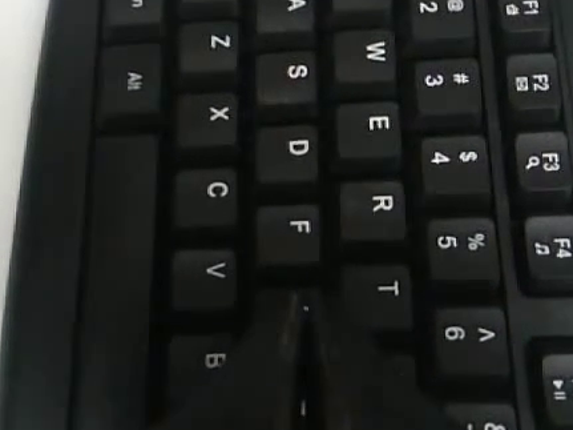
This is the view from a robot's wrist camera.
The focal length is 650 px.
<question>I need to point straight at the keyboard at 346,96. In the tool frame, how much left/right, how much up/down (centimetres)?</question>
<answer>1.1 centimetres right, 4.0 centimetres up</answer>
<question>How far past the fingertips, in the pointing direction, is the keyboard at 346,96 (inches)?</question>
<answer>2.1 inches</answer>
